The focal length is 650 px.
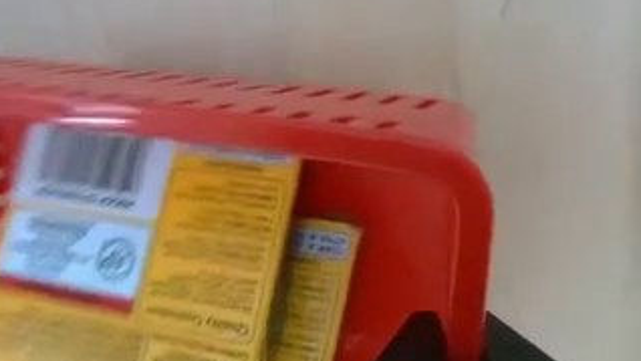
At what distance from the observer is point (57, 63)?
0.183m

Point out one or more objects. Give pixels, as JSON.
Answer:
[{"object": "red bin", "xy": [142, 113]}]

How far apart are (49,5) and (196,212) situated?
0.079 m

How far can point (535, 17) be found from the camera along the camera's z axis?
166 mm

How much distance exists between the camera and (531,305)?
0.182 meters

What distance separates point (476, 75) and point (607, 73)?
3.4 centimetres

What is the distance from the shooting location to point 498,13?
0.547ft

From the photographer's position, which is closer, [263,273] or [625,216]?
[263,273]

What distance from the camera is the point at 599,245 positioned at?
176 mm

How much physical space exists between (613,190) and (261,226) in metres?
0.098

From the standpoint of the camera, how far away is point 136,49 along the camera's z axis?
0.182 m

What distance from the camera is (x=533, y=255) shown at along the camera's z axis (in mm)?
179

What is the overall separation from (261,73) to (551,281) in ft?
0.326

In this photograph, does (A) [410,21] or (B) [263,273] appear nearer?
(B) [263,273]

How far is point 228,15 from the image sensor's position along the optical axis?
17.7cm

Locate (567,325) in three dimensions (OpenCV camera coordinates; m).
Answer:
(0.072, 0.042, 0.182)

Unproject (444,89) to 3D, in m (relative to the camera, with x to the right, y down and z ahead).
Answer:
(0.033, -0.024, 0.173)
